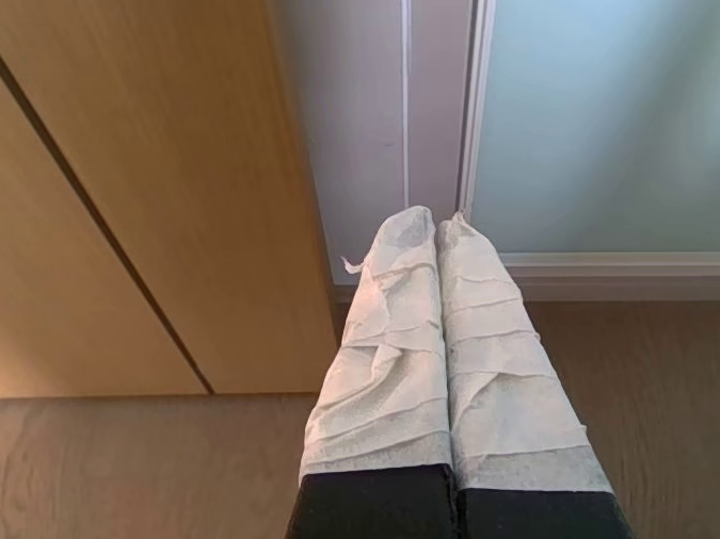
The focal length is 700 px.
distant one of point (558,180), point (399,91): point (558,180)
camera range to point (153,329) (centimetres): 66.6
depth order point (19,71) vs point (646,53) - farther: point (646,53)
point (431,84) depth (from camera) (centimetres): 57.5
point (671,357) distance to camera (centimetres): 84.7
